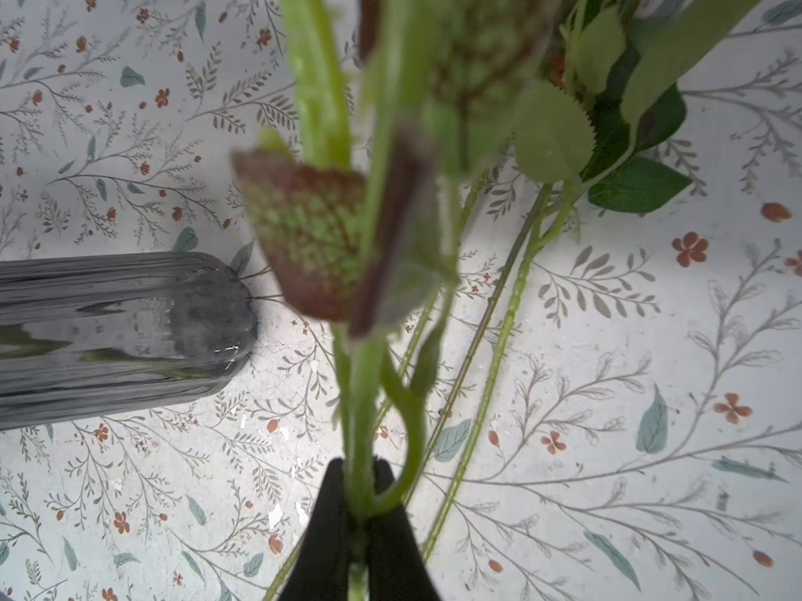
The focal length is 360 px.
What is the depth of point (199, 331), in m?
0.23
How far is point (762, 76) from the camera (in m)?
0.19
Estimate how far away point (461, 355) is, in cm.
22.8
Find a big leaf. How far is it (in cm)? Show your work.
Location: (644, 184)
Endpoints: (622, 165), (654, 210)
Apparent size = sqrt((654 - 622)^2 + (210 - 165)^2) = 55 px
Physical size: about 3.1 cm
Depth = focal length * physical size / apparent size = 360 * 3.1 / 55 = 20.3 cm
